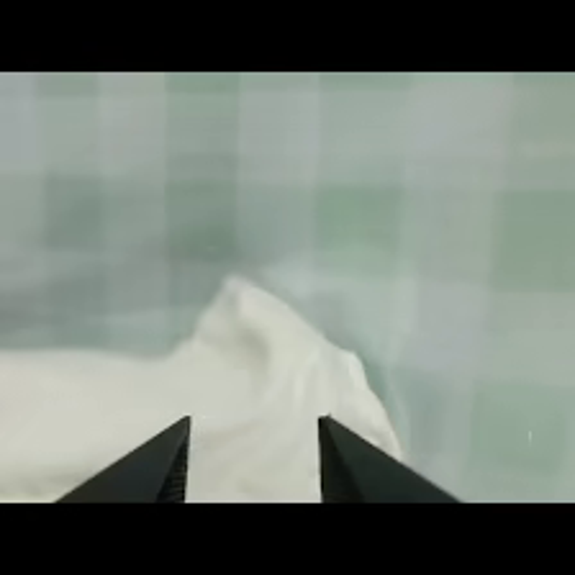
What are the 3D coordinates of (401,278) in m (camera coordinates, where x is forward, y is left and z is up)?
(0.266, -0.069, 0.019)

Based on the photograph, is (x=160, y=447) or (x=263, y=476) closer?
(x=160, y=447)

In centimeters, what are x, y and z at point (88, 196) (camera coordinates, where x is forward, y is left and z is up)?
(32.0, 8.7, 6.7)

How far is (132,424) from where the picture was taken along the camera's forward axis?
35.4 centimetres

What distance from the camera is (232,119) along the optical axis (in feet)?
0.912

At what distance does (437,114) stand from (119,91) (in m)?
0.155

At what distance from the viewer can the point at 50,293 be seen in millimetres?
348

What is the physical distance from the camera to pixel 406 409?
28.1 cm

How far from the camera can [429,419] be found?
27.8 cm

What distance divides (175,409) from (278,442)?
63 millimetres

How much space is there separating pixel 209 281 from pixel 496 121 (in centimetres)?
15.0

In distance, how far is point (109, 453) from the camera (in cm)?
36.2

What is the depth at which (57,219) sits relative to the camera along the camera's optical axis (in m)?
0.331

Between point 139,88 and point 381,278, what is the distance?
0.495 feet

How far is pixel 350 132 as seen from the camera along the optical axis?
25.9 centimetres

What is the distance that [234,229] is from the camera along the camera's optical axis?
0.291 m

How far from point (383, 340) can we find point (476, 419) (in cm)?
5.5

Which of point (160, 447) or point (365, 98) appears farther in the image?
point (365, 98)

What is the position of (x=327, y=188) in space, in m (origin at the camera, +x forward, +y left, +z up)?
(0.269, -0.035, 0.060)

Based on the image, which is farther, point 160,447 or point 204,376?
point 204,376

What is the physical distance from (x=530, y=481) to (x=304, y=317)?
0.127m
